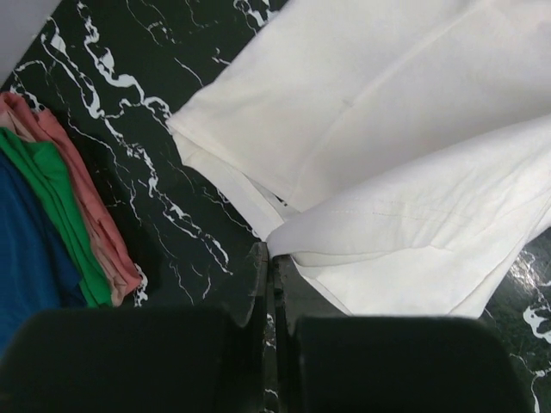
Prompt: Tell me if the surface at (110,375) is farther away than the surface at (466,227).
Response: no

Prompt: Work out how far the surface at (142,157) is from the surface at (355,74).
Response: approx. 8.7 inches

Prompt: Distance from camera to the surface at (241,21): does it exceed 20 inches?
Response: no

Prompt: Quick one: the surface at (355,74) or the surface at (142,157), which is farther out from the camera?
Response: the surface at (142,157)

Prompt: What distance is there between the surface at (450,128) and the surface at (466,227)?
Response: approx. 3.2 inches

